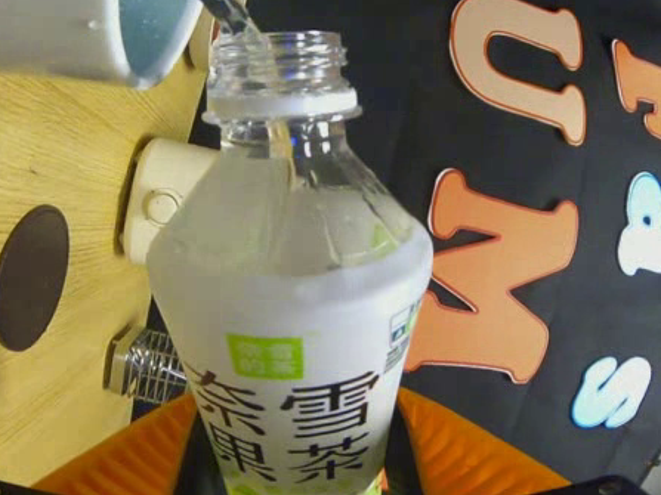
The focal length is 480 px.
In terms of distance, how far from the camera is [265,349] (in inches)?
3.43

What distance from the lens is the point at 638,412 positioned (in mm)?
874

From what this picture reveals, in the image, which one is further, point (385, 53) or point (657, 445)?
point (657, 445)

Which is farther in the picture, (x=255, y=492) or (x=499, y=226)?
(x=499, y=226)

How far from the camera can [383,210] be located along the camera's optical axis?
3.69 inches

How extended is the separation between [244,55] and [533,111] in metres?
0.797

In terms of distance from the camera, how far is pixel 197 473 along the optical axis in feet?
0.349

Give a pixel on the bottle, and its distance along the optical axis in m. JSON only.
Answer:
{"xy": [292, 303], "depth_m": 0.082}

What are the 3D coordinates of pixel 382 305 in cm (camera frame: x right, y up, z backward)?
(0.9, -1.2, -8.7)

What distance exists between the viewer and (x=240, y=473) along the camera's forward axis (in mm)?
120

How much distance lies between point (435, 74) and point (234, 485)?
732mm

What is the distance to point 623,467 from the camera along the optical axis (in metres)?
0.892

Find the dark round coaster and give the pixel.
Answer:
(30, 278)

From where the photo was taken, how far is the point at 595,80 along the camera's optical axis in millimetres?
800

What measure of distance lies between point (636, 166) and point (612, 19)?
1.241 ft

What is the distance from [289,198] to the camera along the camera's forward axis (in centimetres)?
8.8

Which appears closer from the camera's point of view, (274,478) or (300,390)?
(300,390)

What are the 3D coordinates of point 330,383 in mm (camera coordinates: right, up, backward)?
(0, -31, -94)

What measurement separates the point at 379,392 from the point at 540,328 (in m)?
0.748
